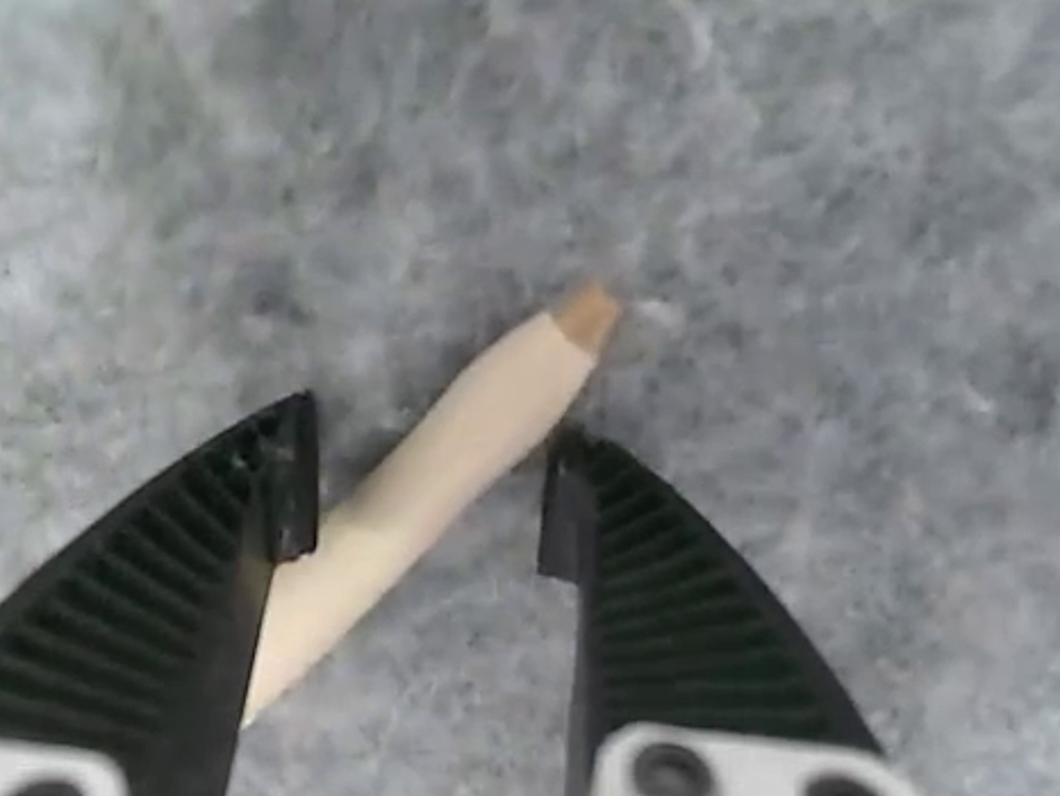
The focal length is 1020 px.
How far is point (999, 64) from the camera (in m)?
0.100
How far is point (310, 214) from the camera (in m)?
0.110
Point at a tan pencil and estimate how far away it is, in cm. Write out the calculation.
Position in the image: (510, 396)
Edges: (382, 464), (447, 529)
Size in the image = √((447 − 382)² + (529 − 464)²) = 92 px
True size ≈ 1.0 cm
Distance = focal length × true size / size in the image = 1020 × 1.0 / 92 = 11.1 cm
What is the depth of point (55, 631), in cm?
8.9
